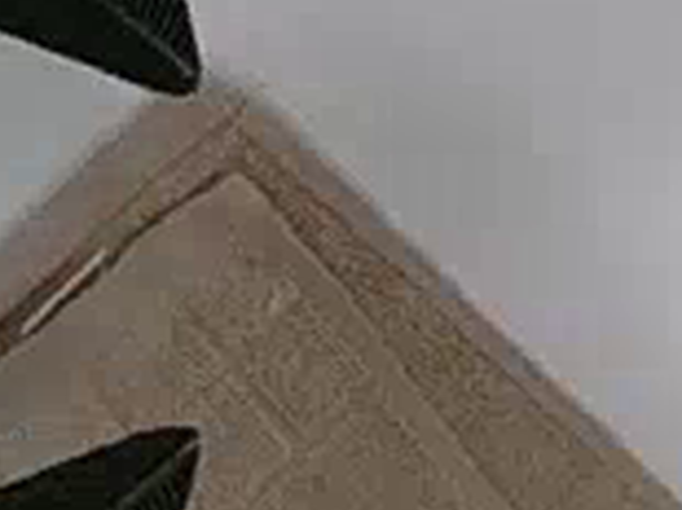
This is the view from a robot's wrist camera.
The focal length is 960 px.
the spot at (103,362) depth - 27 cm
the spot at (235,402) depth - 27 cm
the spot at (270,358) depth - 28 cm
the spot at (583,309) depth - 31 cm
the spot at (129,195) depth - 27 cm
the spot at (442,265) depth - 29 cm
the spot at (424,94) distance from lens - 29 cm
